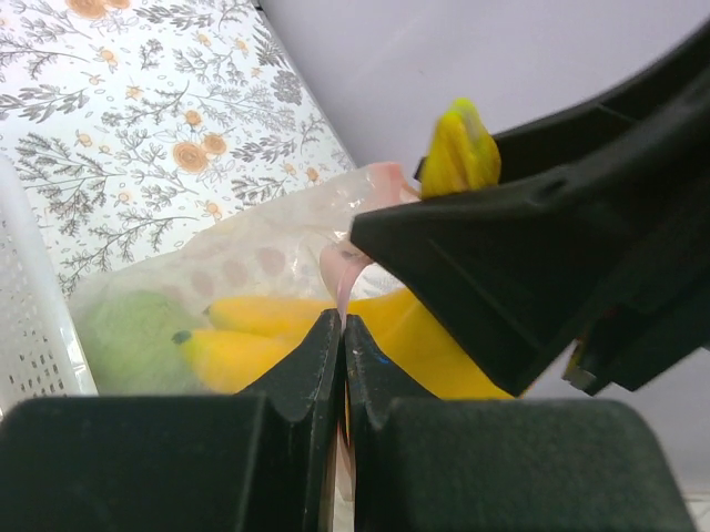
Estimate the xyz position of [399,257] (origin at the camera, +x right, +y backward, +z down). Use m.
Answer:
(0.019, -0.151, -0.004)

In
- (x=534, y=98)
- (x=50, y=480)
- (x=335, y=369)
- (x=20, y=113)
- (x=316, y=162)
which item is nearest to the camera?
(x=50, y=480)

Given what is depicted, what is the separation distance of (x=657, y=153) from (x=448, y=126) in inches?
2.43

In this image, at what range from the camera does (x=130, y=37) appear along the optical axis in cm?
50.2

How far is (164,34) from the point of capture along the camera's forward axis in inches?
21.03

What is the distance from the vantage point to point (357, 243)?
0.160 m

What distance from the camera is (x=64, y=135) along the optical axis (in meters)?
0.420

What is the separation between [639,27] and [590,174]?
0.494 meters

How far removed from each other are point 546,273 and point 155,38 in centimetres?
57.2

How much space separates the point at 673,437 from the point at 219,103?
0.728m

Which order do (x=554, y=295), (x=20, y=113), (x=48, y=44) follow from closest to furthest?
(x=554, y=295), (x=20, y=113), (x=48, y=44)

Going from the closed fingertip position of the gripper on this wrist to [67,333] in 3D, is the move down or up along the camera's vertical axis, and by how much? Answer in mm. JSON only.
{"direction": "down", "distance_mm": 22}

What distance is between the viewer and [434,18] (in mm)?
560

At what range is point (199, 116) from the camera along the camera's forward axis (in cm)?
52.6

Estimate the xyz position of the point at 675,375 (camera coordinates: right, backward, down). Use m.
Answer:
(0.405, -0.529, 0.130)

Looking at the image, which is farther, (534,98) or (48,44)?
(534,98)

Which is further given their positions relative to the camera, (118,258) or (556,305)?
(118,258)

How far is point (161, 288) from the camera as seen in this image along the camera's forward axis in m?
0.416

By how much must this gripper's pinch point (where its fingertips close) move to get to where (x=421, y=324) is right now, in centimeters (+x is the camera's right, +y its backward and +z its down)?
(2.9, -1.2, 0.2)

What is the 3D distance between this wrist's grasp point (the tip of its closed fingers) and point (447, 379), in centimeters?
4.8

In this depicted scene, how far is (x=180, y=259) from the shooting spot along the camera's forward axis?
1.417 feet

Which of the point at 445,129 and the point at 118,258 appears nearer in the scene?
the point at 445,129

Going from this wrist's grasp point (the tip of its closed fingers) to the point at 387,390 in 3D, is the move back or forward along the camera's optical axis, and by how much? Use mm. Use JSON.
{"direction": "back", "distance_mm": 68}

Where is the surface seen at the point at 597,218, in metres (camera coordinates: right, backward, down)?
(0.059, -0.102, -0.012)

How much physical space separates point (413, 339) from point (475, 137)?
0.246 feet

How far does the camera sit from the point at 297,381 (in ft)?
0.280
